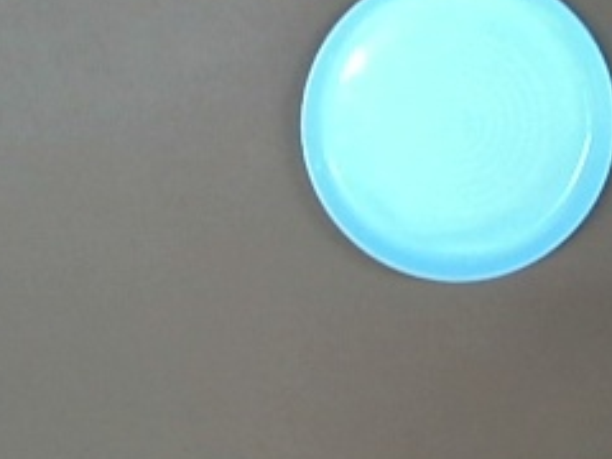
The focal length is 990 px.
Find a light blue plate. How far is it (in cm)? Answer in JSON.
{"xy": [457, 105], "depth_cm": 59.4}
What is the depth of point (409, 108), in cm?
59.6
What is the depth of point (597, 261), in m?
0.608
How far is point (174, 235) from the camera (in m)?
0.624
